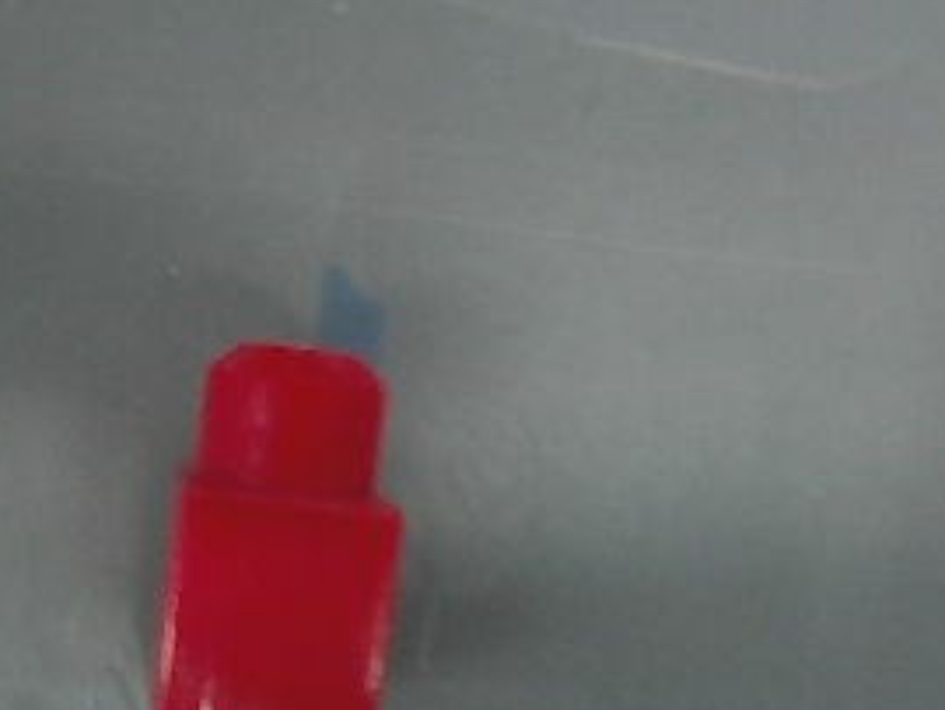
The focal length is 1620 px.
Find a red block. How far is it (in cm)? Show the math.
Pixel: (281, 543)
Edge pixels: (172, 539), (398, 567)
Span in pixels = √((398 - 172)² + (567 - 539)²) = 228 px
Physical span ≈ 3.2 cm
Distance from the camera = focal length × physical span / span in pixels = 1620 × 3.2 / 228 = 22.7 cm
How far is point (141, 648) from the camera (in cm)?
27.7
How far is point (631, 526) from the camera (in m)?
0.283
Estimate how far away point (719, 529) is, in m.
0.283
